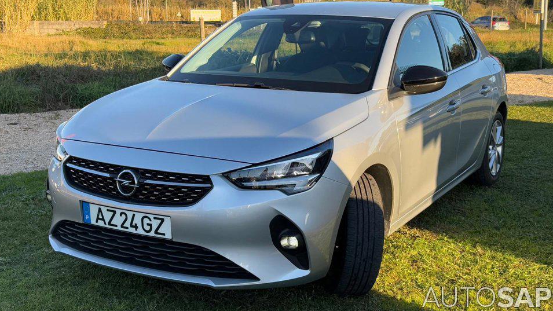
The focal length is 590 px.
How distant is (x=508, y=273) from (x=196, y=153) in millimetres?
2099

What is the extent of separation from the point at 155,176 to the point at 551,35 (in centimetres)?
2836

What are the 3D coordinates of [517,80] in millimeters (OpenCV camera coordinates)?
(5764, -1783, 14027)

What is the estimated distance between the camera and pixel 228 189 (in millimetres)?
2720

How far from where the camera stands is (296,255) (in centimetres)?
282

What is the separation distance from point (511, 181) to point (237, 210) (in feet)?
12.4

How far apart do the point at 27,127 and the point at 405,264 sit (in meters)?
6.47

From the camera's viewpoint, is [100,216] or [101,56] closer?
[100,216]

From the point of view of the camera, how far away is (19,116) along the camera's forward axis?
9171 millimetres

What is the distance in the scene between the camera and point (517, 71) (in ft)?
54.4

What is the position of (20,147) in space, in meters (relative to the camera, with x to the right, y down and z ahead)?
(-3.12, -0.09, 7.28)

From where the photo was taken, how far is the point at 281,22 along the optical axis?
432cm

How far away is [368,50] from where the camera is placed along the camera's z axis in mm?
3784

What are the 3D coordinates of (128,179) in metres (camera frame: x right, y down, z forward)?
(-0.71, 0.12, 2.85)

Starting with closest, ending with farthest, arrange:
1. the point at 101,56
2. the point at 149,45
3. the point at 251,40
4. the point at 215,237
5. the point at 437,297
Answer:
1. the point at 215,237
2. the point at 437,297
3. the point at 251,40
4. the point at 101,56
5. the point at 149,45

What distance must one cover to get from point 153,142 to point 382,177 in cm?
129

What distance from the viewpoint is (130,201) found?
113 inches

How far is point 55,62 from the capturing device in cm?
1198

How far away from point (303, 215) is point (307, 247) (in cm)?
17

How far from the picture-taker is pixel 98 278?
11.5 ft

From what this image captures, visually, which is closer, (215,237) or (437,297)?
(215,237)

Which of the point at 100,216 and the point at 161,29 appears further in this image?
the point at 161,29

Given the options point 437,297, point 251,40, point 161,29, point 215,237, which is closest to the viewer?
point 215,237
